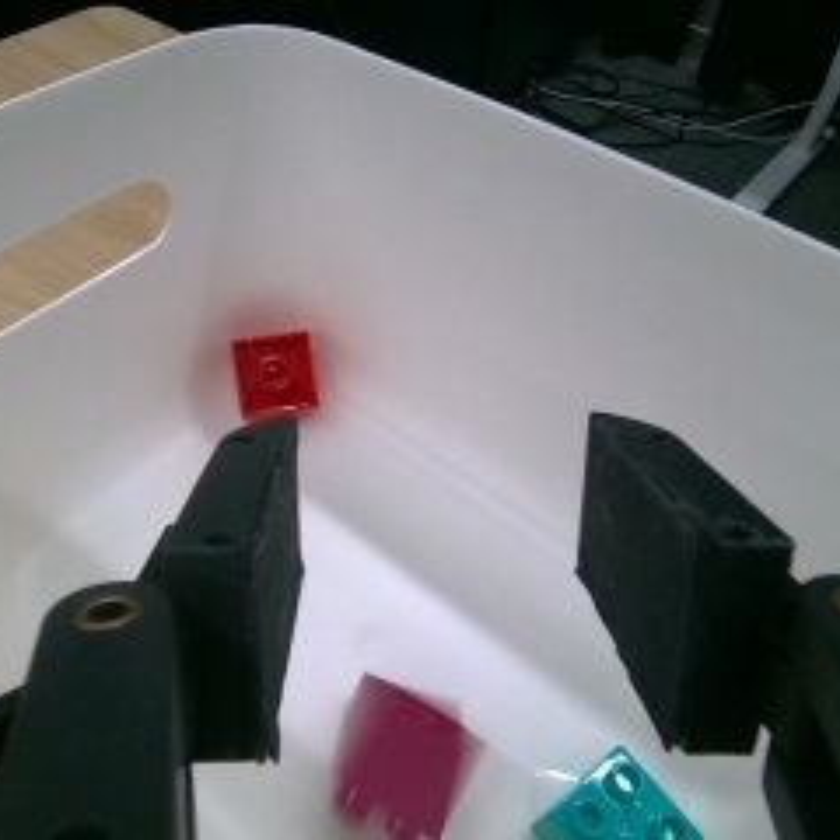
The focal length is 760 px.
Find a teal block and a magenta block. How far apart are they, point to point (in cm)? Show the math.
Teal block: pixel (603, 799), depth ≈ 21.1 cm
Magenta block: pixel (400, 747), depth ≈ 22.0 cm
Gap in the image plane ≈ 5.7 cm
Depth gap = 22.0 − 21.1 = 0.9 cm
Distance = √(gap in the image plane² + depth gap²) = √(5.7² + 0.9²) = 5.8 cm
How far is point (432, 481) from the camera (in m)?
0.30
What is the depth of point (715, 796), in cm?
23.1
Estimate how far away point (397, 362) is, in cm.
29.9
